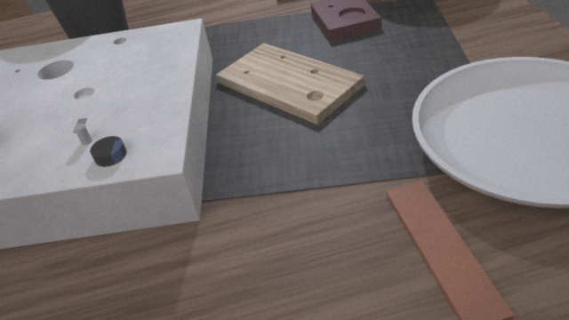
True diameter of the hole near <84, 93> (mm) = 16
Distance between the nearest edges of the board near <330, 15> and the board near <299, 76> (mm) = 42
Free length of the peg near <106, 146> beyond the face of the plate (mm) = 8
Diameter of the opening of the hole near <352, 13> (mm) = 25
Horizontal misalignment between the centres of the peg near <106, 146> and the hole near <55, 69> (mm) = 141
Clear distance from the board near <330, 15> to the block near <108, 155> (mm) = 107
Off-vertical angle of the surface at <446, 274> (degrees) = 90
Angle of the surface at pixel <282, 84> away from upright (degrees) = 90
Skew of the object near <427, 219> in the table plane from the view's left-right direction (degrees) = 76
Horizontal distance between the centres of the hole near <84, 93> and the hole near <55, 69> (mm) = 55
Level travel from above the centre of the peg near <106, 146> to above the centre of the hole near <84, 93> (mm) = 87
